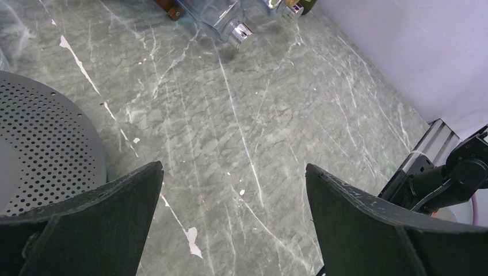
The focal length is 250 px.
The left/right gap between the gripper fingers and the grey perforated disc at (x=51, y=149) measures 15 cm left.
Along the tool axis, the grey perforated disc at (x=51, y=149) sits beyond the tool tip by 3 cm.
